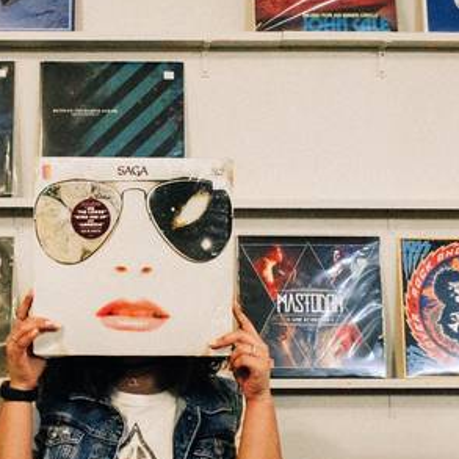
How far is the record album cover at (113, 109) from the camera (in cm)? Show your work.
Edge pixels: (41, 110), (185, 110)
Actual size ≈ 37.4 cm
Size in the image = 185 - 41 = 144 px
Focal length ≈ 740 px
Distance from the camera = focal length * actual size / size in the image = 740 * 37.4 / 144 = 192.2 cm
